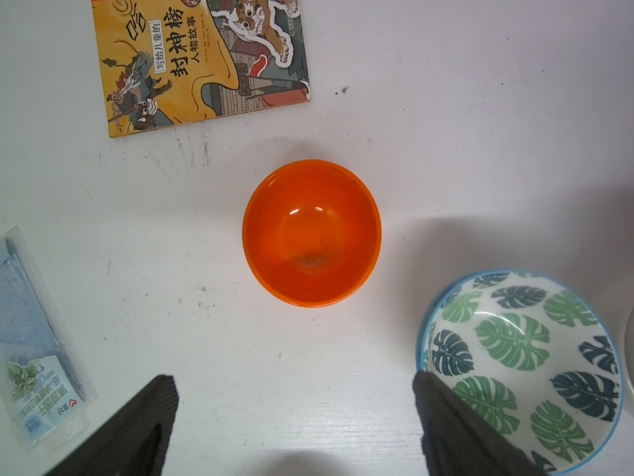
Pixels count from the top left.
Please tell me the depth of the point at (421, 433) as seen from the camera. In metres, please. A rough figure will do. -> That's 0.25 metres.
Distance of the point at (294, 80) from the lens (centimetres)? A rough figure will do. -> 28 centimetres from the camera.
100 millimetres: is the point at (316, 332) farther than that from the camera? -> yes
